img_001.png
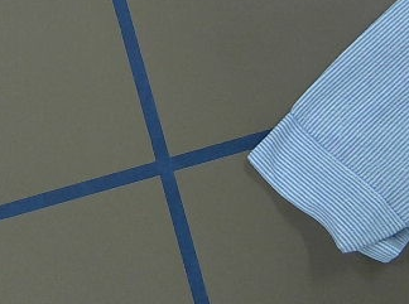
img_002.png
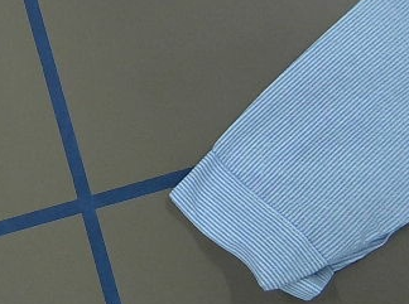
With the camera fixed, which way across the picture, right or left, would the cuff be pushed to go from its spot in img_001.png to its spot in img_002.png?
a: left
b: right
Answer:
a
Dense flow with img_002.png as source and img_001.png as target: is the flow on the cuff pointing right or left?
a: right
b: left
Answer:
a
